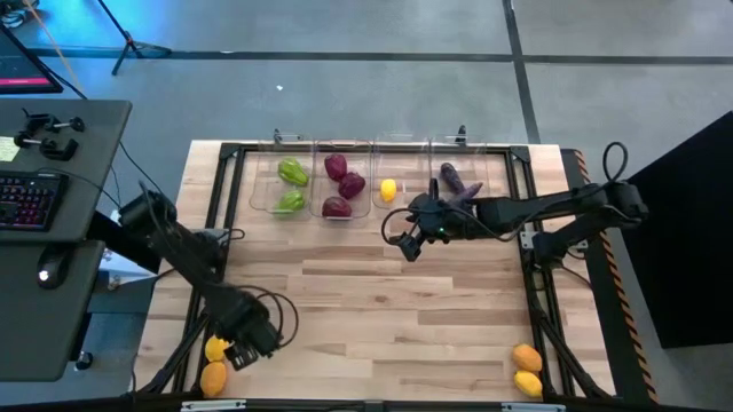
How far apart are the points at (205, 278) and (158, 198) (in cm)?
17.7
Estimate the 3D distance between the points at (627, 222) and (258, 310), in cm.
72.4
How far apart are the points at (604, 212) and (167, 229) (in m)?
0.784
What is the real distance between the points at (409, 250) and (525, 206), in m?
0.247
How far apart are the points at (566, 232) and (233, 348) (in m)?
0.803
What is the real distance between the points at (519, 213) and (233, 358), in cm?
66.7
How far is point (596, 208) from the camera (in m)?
0.649
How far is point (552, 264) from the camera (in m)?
0.915
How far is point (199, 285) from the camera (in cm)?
66.3
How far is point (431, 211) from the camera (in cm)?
72.0
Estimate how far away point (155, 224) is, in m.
0.698
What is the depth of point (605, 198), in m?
0.650
